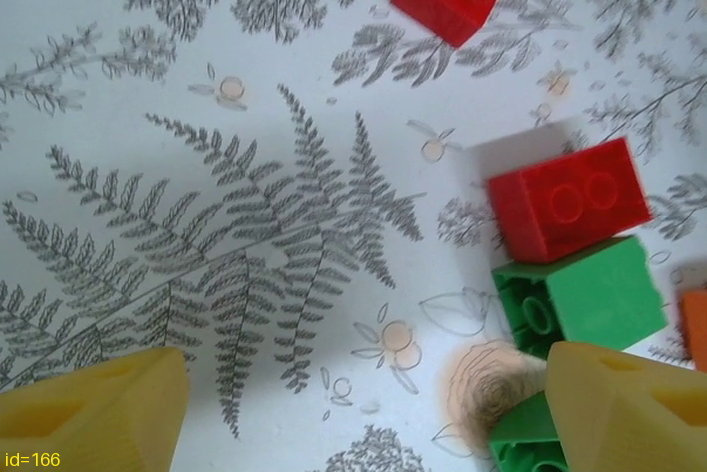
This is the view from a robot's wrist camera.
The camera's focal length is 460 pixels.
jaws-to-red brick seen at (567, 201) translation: 6.9 centimeters right, 0.4 centimeters up and 6.9 centimeters forward
